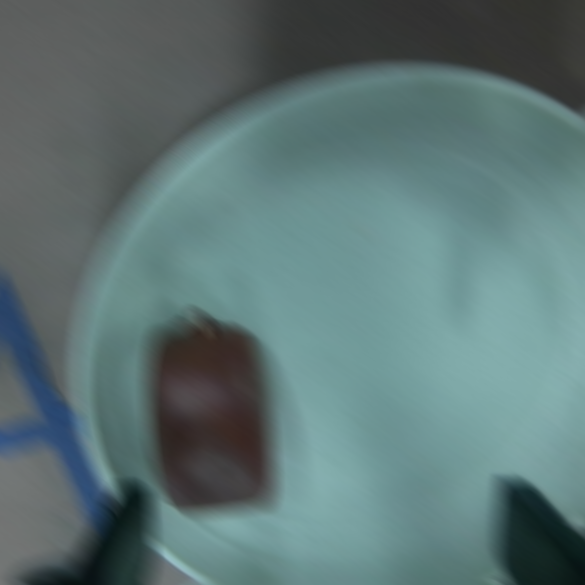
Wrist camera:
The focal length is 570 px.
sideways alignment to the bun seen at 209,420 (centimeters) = 3.3 left
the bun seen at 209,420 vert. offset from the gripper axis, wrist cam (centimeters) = 1.8 up
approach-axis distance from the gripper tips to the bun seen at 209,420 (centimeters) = 1.1
